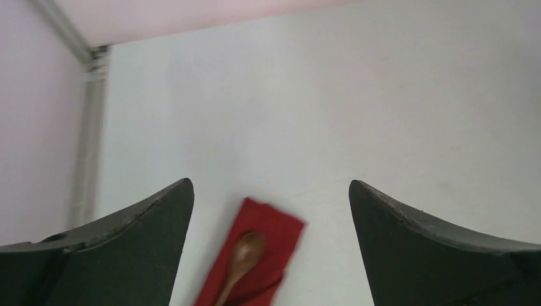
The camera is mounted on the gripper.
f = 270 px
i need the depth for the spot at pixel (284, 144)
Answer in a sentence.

As far as I can tell, the spot at pixel (284, 144) is 436 mm from the camera.

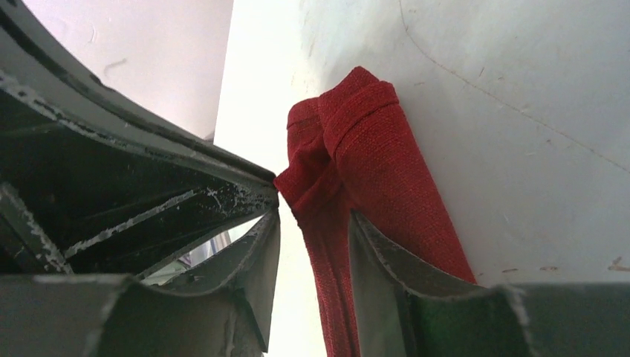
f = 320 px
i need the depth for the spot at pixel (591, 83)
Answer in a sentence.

As far as I can tell, the spot at pixel (591, 83) is 76 mm from the camera.

